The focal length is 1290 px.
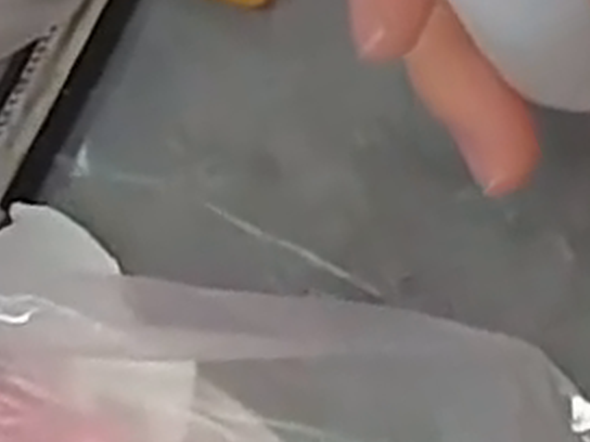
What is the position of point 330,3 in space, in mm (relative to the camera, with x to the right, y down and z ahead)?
(7, -44, 256)

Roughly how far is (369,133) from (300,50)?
0.079 feet

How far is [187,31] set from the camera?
0.259 m

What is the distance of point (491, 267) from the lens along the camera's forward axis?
231mm

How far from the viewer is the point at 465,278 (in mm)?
230

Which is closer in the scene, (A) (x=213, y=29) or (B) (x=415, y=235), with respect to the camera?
(B) (x=415, y=235)

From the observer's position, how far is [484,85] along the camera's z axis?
0.189 meters

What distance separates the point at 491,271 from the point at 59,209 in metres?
0.079

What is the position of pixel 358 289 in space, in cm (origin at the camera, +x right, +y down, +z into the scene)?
(1.1, 1.2, 23.0)

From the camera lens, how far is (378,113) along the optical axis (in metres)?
0.245

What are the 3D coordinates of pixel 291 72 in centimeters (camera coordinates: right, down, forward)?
(-0.1, -2.9, 25.2)

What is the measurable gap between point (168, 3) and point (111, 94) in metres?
0.024

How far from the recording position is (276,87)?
0.823 feet

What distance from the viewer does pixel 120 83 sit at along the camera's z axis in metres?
0.252

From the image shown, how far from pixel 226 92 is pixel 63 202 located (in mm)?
38

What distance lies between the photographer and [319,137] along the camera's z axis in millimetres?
244

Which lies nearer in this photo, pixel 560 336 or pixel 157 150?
pixel 560 336

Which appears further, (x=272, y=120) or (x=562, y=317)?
(x=272, y=120)

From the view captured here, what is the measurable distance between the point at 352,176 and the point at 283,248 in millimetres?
19

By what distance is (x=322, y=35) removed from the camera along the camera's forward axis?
254 millimetres
